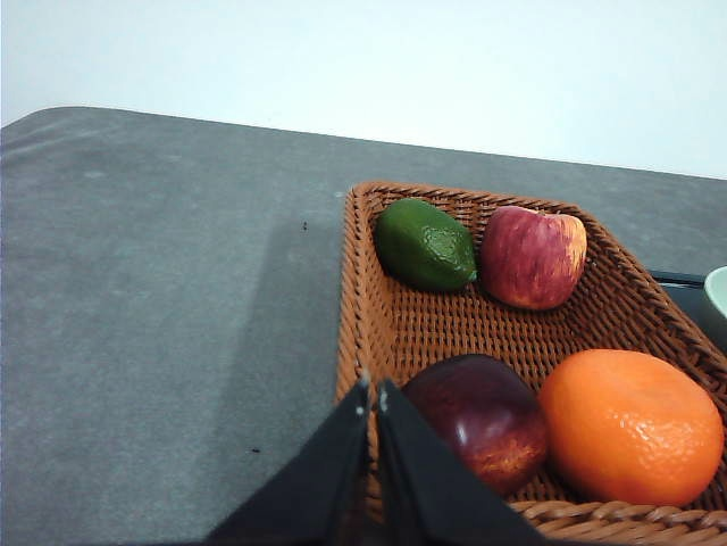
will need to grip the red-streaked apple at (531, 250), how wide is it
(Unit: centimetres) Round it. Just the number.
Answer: 7
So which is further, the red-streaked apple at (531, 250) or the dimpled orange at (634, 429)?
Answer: red-streaked apple
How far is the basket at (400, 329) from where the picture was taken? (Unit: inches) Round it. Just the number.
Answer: 13
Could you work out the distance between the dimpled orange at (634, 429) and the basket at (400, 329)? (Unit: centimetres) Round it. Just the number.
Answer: 16
